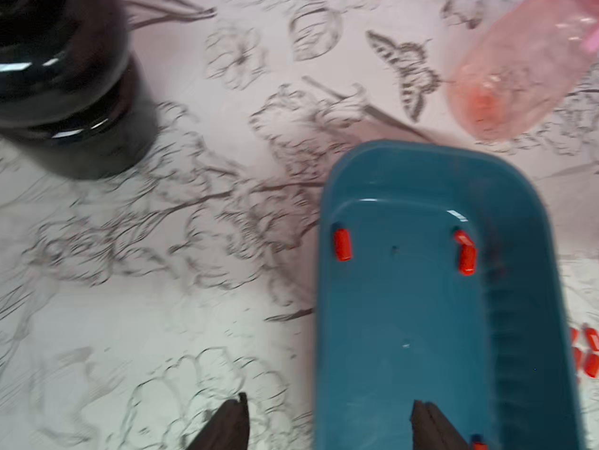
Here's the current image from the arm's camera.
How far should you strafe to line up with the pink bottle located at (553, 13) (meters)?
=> 0.147 m right
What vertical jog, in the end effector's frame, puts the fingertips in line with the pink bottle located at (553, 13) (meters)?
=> 0.117 m up
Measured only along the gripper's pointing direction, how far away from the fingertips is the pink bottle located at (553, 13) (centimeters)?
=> About 18.7 cm
